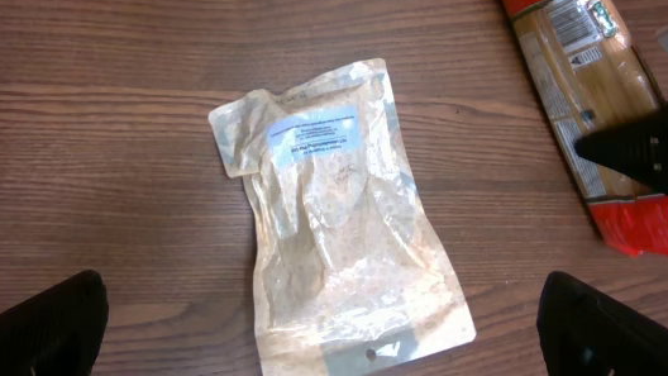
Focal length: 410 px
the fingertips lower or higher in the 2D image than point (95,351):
higher
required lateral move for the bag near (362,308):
right
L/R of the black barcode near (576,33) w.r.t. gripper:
right
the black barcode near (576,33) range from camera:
33 centimetres
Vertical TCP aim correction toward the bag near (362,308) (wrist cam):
down
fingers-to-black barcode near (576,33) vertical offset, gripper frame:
up 1 centimetre
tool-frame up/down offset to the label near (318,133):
down 5 centimetres
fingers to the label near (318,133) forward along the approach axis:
21 centimetres
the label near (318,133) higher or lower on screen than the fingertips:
higher
